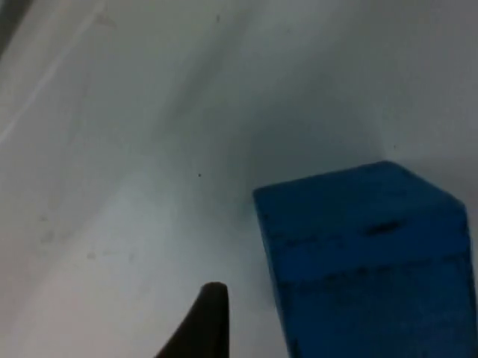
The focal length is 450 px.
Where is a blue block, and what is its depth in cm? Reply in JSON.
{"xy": [365, 261], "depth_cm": 11.8}
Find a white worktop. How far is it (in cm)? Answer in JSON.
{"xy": [149, 150], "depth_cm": 16.3}
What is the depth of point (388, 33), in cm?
15.9
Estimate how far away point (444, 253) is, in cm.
11.8
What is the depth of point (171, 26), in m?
0.156
